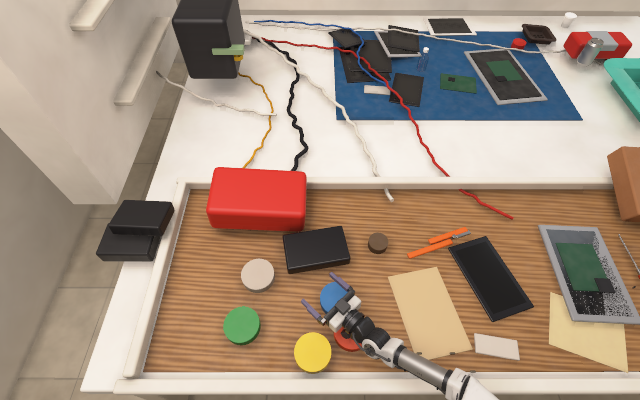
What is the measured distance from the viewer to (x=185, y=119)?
1.691 meters

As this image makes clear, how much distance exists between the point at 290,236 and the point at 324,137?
0.556 m

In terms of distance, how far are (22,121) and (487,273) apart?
1.536 meters

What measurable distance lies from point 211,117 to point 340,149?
25.05 inches

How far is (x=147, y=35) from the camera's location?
164.3cm

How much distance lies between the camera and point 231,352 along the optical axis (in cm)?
108.9

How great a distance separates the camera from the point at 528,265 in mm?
1260

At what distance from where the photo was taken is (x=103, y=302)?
6.276 feet

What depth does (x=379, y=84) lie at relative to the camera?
6.021ft

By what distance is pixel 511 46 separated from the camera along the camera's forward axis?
6.660 ft

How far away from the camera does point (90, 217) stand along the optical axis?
2.224 metres

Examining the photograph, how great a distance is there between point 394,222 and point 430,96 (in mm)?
777

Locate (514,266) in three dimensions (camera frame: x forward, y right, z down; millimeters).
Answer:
(1258, 680, 232)

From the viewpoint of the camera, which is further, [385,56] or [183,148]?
[385,56]

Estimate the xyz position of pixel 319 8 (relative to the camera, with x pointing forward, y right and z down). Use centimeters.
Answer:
(216.7, -0.3, -115.3)

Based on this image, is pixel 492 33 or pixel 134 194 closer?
pixel 492 33

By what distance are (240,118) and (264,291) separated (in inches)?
34.25

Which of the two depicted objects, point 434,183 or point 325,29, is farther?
point 325,29

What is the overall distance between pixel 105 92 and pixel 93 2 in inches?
11.58

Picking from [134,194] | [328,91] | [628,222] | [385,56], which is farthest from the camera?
[134,194]

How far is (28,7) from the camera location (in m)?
0.975

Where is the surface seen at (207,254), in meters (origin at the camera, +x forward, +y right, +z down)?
(1.280, -0.400, 0.194)

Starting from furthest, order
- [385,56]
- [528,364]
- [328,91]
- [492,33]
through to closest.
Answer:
[492,33], [385,56], [328,91], [528,364]
